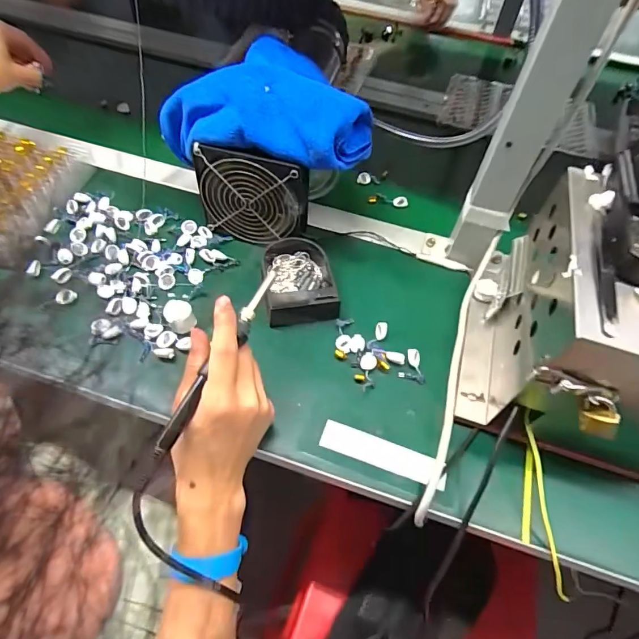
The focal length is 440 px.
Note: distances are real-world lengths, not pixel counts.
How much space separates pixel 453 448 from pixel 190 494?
237mm

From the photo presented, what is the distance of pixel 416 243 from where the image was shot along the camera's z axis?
55.7 centimetres

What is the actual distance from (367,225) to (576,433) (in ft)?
1.103

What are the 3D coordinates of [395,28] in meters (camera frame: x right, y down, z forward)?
(0.179, -0.684, 1.029)

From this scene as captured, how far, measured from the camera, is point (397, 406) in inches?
16.81

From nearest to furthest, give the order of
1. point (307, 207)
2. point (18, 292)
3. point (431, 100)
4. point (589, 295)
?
1. point (589, 295)
2. point (18, 292)
3. point (307, 207)
4. point (431, 100)

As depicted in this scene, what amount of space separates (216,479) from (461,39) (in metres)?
1.071

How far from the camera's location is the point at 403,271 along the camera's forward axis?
533 mm

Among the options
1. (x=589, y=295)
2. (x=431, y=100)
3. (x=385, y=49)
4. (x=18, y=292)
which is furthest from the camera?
(x=385, y=49)

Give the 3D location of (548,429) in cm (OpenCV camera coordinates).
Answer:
(20.8, 10.0, 39.8)

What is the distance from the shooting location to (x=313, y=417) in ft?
1.356

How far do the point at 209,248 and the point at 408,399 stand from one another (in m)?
0.289

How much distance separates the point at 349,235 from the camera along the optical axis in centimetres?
56.4

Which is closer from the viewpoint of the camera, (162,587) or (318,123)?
(318,123)

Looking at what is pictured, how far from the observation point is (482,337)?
0.471 m

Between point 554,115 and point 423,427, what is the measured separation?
60.8 cm

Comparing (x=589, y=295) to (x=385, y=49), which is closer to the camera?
(x=589, y=295)

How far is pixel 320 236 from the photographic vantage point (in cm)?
56.2

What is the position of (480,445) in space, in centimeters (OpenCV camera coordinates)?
(15.4, 12.0, 41.8)

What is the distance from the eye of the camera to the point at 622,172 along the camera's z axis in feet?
1.270

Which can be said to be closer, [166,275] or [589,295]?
[589,295]

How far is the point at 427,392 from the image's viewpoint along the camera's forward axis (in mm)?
438

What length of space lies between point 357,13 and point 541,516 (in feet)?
3.677
